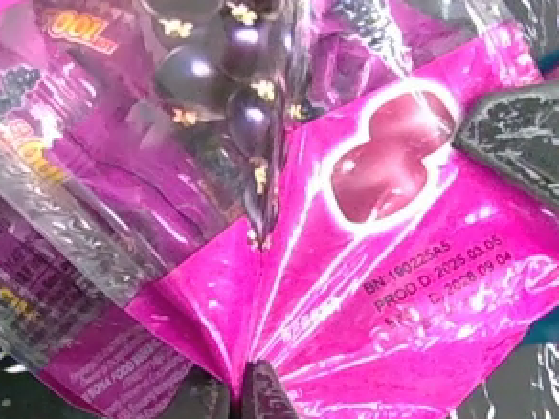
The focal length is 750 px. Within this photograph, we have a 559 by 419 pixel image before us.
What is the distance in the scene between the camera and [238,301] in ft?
0.402

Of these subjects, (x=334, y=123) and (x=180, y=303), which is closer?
(x=180, y=303)

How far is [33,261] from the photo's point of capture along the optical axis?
4.70 inches

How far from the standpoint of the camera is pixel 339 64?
0.155 m

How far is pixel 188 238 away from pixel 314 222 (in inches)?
1.22

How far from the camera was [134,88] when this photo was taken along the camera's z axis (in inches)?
4.96

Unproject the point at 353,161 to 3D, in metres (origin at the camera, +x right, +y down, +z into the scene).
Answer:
(0.015, -0.009, 0.152)

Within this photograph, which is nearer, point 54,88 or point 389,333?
point 54,88

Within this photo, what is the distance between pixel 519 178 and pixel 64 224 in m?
0.099

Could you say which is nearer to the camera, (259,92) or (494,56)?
(259,92)

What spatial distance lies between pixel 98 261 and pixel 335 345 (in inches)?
2.02

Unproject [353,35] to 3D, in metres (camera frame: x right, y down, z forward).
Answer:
(0.015, -0.035, 0.158)

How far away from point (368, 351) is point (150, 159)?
5.7 centimetres

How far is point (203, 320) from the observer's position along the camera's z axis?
0.116 m

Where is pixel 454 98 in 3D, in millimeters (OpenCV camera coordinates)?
(38, -24, 167)

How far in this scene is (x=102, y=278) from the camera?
0.374ft

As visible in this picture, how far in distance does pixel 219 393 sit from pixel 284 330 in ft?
0.078

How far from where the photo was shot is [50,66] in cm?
12.0

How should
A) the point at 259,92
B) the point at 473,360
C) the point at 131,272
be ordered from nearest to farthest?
the point at 131,272
the point at 259,92
the point at 473,360

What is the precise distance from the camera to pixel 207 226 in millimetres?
124

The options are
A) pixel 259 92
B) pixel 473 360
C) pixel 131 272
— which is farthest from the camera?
pixel 473 360

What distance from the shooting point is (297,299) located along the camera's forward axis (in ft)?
0.450

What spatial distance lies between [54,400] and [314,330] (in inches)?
4.95
